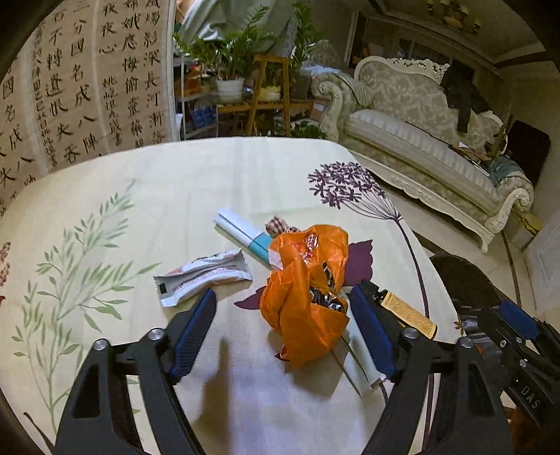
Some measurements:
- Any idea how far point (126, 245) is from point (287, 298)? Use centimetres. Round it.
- I get 16 centimetres.
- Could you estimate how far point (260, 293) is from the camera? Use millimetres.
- I'd estimate 148 millimetres.
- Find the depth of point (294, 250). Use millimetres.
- 121 millimetres from the camera.
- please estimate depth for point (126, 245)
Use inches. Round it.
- Somewhere near 6 inches.
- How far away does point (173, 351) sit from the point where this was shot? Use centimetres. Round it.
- Approximately 6 centimetres.
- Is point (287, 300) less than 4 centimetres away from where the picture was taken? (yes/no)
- no
